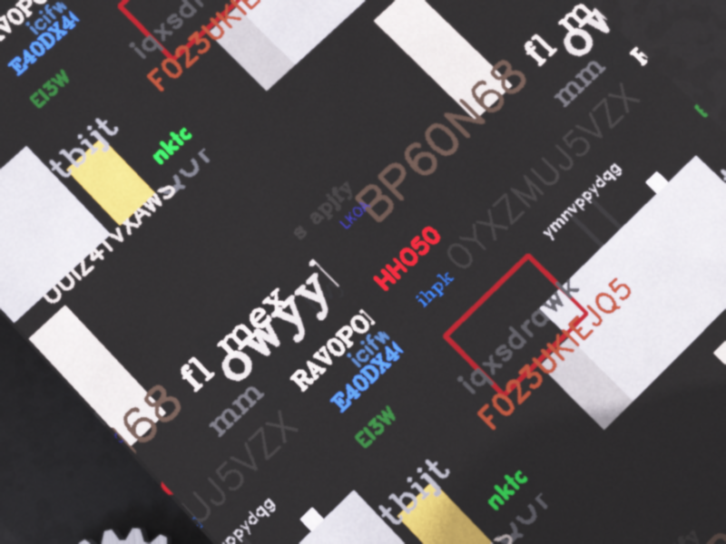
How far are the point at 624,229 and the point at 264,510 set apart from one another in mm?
111

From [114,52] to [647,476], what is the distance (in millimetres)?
169

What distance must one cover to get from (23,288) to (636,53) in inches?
6.45

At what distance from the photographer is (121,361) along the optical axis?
1.030 ft

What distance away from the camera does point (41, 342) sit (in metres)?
0.315

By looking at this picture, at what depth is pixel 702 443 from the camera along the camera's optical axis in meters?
0.309

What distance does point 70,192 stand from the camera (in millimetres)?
321

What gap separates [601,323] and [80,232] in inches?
5.11

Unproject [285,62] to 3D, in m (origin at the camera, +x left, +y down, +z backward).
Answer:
(0.020, -0.053, -0.327)

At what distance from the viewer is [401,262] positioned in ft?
1.041

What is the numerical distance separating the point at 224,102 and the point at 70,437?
9.7cm

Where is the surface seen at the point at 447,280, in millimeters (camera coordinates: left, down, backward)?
(-21, 2, -317)

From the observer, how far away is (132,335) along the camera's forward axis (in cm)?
31.5

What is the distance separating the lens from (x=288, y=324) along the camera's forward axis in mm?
315

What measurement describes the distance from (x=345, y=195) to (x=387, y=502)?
0.249ft

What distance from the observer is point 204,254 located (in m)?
0.318

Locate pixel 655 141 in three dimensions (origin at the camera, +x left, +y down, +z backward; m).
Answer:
(-0.073, -0.032, -0.322)

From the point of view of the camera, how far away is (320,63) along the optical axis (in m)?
0.327
